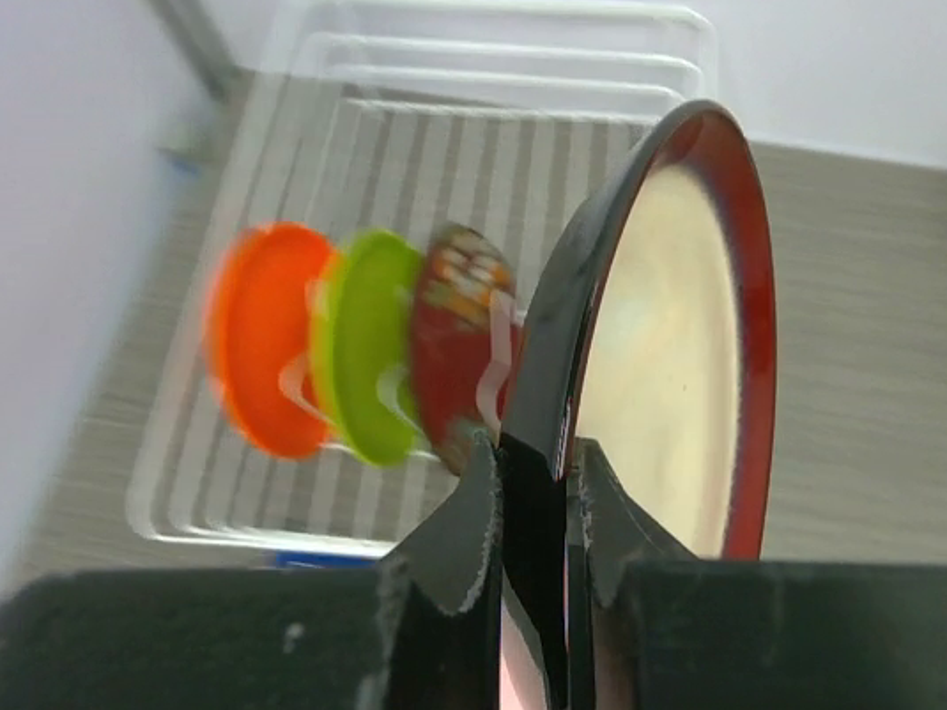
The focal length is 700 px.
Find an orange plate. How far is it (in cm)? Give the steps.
Pixel: (259, 305)
Edges: (265, 448), (271, 225)
Span in the image = sqrt((271 - 265)**2 + (448 - 225)**2) = 223 px
Physical span ~ 13.8 cm
Depth = focal length * physical span / span in the image = 700 * 13.8 / 223 = 43.3 cm
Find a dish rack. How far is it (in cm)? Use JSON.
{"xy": [411, 114], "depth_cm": 59.2}
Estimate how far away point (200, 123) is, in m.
0.589
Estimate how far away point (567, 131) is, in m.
0.587
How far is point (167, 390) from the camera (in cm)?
50.5
